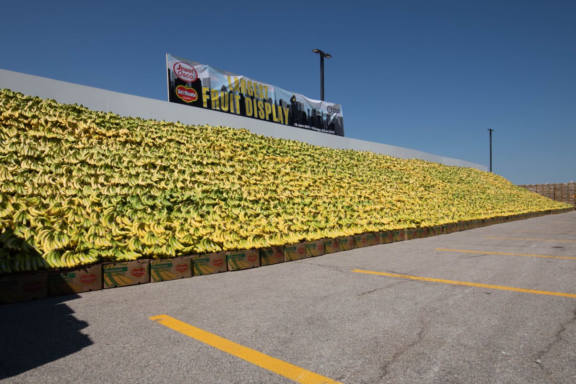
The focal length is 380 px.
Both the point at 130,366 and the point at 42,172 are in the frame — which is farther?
the point at 42,172

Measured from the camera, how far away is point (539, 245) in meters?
10.4

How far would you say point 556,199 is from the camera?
39.0 m

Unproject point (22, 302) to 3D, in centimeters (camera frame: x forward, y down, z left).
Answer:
(474, 150, 362)

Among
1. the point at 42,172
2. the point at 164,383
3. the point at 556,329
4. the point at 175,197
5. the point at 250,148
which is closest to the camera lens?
the point at 164,383

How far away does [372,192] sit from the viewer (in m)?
13.8

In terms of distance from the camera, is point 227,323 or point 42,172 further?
point 42,172

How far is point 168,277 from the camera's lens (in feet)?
20.2

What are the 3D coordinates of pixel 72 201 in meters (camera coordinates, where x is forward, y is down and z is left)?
(6.32, 0.16, 3.83)

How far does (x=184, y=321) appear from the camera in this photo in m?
4.07

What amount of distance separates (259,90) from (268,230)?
1051 cm

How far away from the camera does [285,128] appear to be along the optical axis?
16.3 m

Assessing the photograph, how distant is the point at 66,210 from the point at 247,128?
924 cm

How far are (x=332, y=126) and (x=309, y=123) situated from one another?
2.01 m

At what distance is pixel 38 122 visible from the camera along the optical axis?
25.0 feet

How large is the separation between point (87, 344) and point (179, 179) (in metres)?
5.35

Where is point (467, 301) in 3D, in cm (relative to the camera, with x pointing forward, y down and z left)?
(496, 138, -223)

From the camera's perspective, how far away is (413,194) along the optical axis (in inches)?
641

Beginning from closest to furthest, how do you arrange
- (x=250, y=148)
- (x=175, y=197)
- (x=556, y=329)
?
1. (x=556, y=329)
2. (x=175, y=197)
3. (x=250, y=148)

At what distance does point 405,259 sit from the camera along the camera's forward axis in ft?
27.1

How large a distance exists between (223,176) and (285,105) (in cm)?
1022

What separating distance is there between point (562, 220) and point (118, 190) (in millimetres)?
22611

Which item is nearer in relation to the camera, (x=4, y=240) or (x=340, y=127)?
(x=4, y=240)
